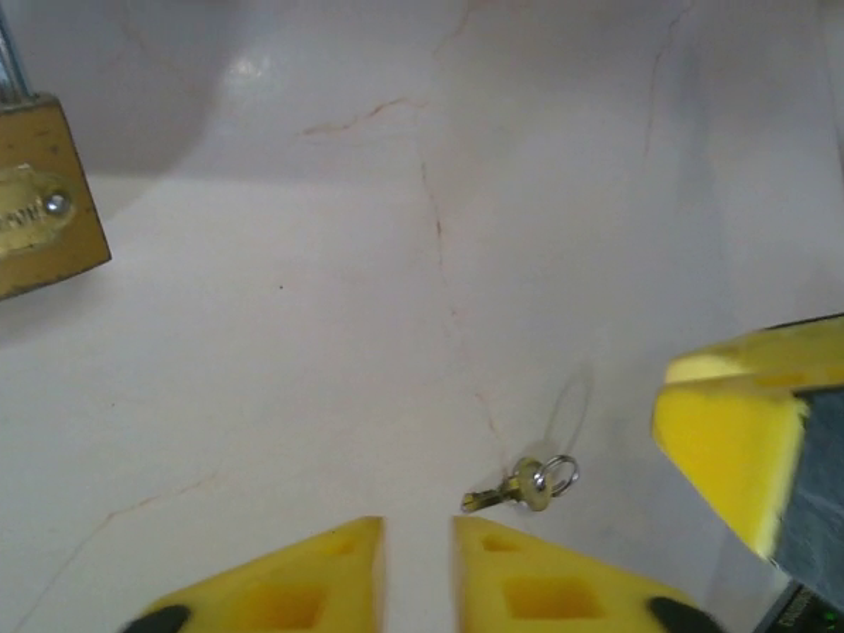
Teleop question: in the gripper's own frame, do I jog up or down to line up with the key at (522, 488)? Down
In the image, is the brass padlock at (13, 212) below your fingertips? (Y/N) N
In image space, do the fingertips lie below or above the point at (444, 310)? Below
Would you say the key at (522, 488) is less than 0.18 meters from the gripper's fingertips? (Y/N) Y
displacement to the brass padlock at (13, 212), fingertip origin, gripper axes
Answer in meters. Left 0.058 meters, up 0.054 meters, forward 0.009 meters
